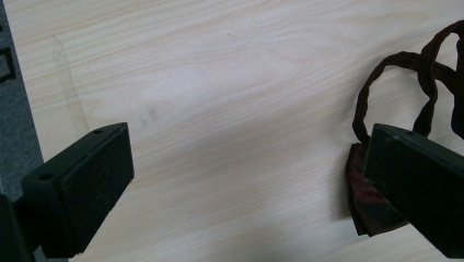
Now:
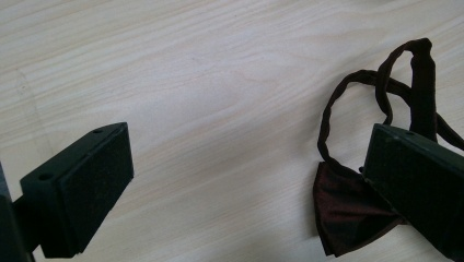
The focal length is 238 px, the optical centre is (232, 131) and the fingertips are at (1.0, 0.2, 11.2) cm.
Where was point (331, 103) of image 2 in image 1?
[367, 85]
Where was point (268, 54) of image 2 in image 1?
[305, 33]
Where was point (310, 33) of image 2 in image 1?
[348, 14]
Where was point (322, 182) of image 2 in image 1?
[355, 163]
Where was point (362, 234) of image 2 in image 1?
[397, 215]
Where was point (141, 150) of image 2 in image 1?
[173, 121]
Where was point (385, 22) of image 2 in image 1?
[428, 5]
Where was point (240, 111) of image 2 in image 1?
[273, 89]
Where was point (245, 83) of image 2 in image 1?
[280, 61]
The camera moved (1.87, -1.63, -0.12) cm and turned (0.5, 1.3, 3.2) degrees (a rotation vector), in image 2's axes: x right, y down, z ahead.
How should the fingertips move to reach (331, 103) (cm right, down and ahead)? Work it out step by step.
Match in image 1: (367, 85)
Lens distortion: small
With the camera's turn undone = (367, 85) rotated by (-0.5, -1.3, -3.2) degrees = (357, 80)
Disparity in x = 357 - 331 = 26 px
Pixels from centre = 357 - 232 = 125 px
Depth = (focal length * move right - pixels from centre * move ahead) / disparity = (238 * 1.87 - 125 * (-0.12)) / 26 = (445.06 - (-15)) / 26 = 460.06 / 26 = 17.7 cm
Right of the camera = (x - centre x) * depth / focal length = (331 - 232) * 17.7 / 238 = 7.4 cm
Down from the camera = (y - centre y) * depth / focal length = (103 - 131) * 17.7 / 238 = -2.1 cm
From the fingertips = (right, down, depth) - fingertips = (7.4, -2.1, 17.7) - (1.0, 0.2, 11.2) = (6.4, -2.3, 6.5) cm
Would the fingertips close on that exact spot? no
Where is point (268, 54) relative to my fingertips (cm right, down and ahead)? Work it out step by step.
Match in image 1: (305, 33)
Lens distortion: small
With the camera's turn undone = (305, 33) rotated by (-0.5, -1.3, -3.2) degrees = (293, 32)
Disparity in x = 293 - 268 = 25 px
Pixels from centre = 293 - 232 = 61 px
Depth = (focal length * move right - pixels from centre * move ahead) / disparity = (238 * 1.87 - 61 * (-0.12)) / 25 = (445.06 - (-7.32)) / 25 = 452.38 / 25 = 18.1 cm
Right of the camera = (x - centre x) * depth / focal length = (268 - 232) * 18.1 / 238 = 2.7 cm
Down from the camera = (y - centre y) * depth / focal length = (54 - 131) * 18.1 / 238 = -5.9 cm
From the fingertips = (right, down, depth) - fingertips = (2.7, -5.9, 18.1) - (1.0, 0.2, 11.2) = (1.7, -6.1, 6.9) cm
Would the fingertips close on that exact spot? no
